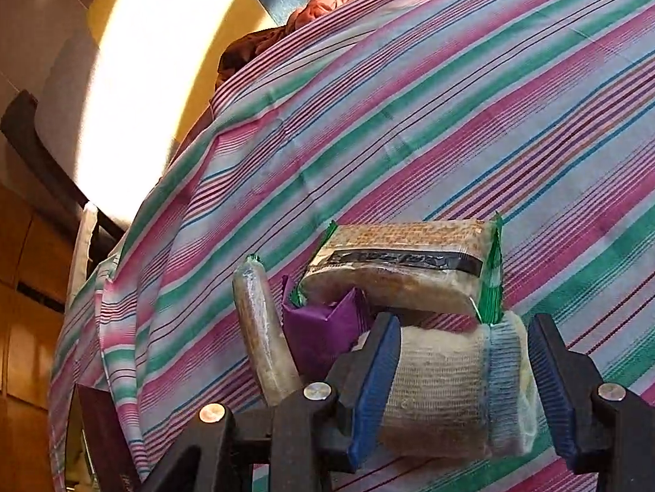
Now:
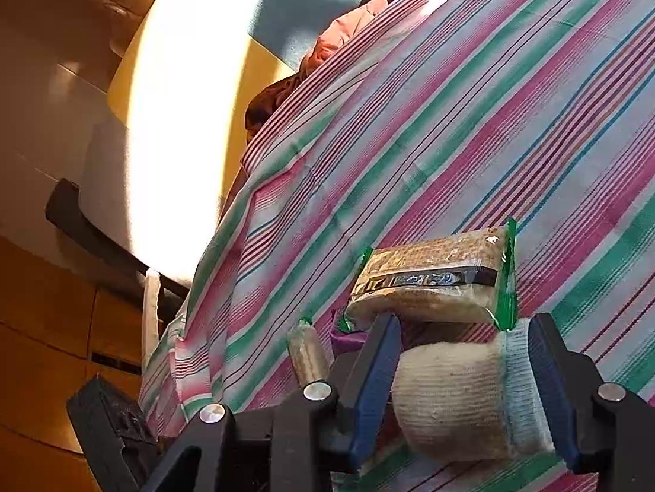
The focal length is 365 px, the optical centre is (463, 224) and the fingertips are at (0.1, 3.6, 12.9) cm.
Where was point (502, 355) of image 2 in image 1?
[486, 348]
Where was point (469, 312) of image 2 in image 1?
[449, 299]
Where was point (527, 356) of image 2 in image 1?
[513, 352]
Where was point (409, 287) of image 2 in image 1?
[383, 265]
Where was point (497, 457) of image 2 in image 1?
[466, 456]
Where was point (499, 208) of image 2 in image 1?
[487, 196]
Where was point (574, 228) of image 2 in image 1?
[564, 230]
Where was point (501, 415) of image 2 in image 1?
[481, 412]
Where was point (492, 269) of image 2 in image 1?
[477, 259]
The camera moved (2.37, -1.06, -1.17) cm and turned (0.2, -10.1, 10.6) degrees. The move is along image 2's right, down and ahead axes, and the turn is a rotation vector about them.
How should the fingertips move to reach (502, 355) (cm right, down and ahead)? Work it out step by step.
Match in image 1: (486, 348)
Lens distortion: small
Without the rotation = (486, 348) rotated by (-0.2, 10.1, -10.6) degrees = (575, 341)
Parallax in x = 575 − 502 = 73 px
Pixels from centre = 575 − 463 = 112 px
Depth = (focal length × move right − pixels from centre × move ahead) ÷ parallax = (365 × 2.37 − 112 × (-1.17)) ÷ 73 = (865.05 − (-131.04)) ÷ 73 = 996.09 ÷ 73 = 13.6 cm
Right of the camera ≈ 1.5 cm
Down from the camera ≈ 5.1 cm
Offset = (right, down, depth) − fingertips = (1.5, 5.1, 13.6) − (0.1, 3.6, 12.9) = (1.4, 1.5, 0.7) cm
If I closed now, would that point be between the fingertips? maybe
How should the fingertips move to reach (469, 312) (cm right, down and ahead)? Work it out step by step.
Match in image 1: (449, 299)
Lens distortion: small
Without the rotation = (449, 299) rotated by (-0.2, 10.1, -10.6) degrees = (528, 297)
Parallax in x = 528 − 469 = 59 px
Pixels from centre = 528 − 463 = 65 px
Depth = (focal length × move right − pixels from centre × move ahead) ÷ parallax = (365 × 2.37 − 65 × (-1.17)) ÷ 59 = (865.05 − (-76.05)) ÷ 59 = 941.1 ÷ 59 = 16.0 cm
Right of the camera = (x − centre x) × depth ÷ focal length = (469 − 463) × 16.0 ÷ 365 = 0.3 cm
Down from the camera = (y − centre y) × depth ÷ focal length = (312 − 224) × 16.0 ÷ 365 = 3.9 cm
Offset = (right, down, depth) − fingertips = (0.3, 3.9, 16.0) − (0.1, 3.6, 12.9) = (0.2, 0.3, 3.1) cm
If I closed now, would that point be between the fingertips? no
